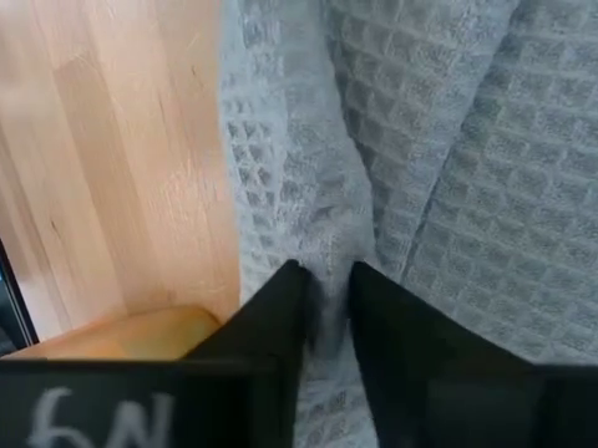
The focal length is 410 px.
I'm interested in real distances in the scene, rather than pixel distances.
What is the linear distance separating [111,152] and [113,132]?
0.01 m

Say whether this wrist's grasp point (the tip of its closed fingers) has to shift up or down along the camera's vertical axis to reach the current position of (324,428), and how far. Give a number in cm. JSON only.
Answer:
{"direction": "down", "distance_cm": 3.7}

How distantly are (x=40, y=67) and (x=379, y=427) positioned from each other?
23.2cm

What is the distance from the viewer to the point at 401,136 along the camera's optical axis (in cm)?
10.0

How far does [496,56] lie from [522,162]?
2.3cm

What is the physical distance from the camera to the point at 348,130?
109mm

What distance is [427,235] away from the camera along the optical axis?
106 mm

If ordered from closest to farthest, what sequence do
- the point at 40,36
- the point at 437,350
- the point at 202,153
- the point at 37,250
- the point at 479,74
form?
the point at 437,350
the point at 479,74
the point at 202,153
the point at 40,36
the point at 37,250

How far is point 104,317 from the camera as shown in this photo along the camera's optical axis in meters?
0.24

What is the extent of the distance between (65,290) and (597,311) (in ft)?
0.94

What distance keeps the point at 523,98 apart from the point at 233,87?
0.07 metres

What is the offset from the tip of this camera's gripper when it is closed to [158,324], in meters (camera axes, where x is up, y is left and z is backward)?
(-0.026, 0.069, -0.068)

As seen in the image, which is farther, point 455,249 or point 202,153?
point 202,153

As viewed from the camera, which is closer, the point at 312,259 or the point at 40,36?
the point at 312,259

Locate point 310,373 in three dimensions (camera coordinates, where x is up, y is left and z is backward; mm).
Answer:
(-37, -3, -101)

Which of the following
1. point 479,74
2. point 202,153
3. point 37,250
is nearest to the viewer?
point 479,74

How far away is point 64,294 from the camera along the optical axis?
272 millimetres

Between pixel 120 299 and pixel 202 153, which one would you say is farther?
pixel 120 299

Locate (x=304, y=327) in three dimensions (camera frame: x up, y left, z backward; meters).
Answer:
(-0.024, -0.001, -0.094)

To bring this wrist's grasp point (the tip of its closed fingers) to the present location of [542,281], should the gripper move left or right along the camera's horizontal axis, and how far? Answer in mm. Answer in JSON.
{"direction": "right", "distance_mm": 51}

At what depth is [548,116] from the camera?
0.282ft

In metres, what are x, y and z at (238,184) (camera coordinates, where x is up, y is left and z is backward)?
(0.011, 0.017, -0.113)

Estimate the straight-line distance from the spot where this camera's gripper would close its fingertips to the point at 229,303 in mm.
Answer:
71

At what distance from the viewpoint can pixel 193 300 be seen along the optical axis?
0.603 feet

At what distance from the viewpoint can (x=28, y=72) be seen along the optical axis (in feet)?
0.71

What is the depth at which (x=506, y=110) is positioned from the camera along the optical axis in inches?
3.49

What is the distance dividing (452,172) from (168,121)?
11.2cm
